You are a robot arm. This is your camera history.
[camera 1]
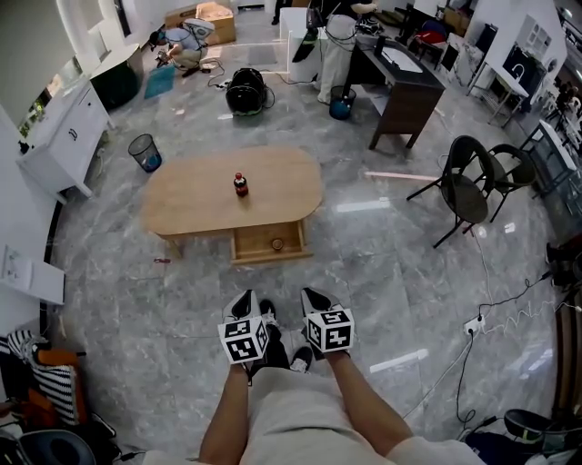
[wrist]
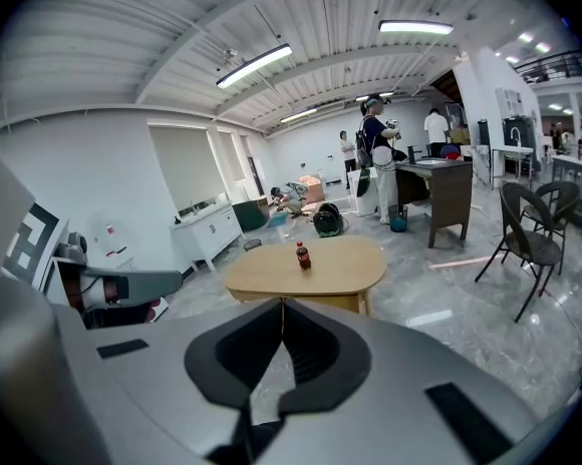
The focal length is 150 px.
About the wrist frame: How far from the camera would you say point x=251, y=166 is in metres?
4.78 m
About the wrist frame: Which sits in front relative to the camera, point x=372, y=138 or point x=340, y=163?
point x=372, y=138
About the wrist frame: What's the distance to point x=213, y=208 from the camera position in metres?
2.16 m
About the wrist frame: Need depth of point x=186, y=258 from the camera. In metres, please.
2.10 m
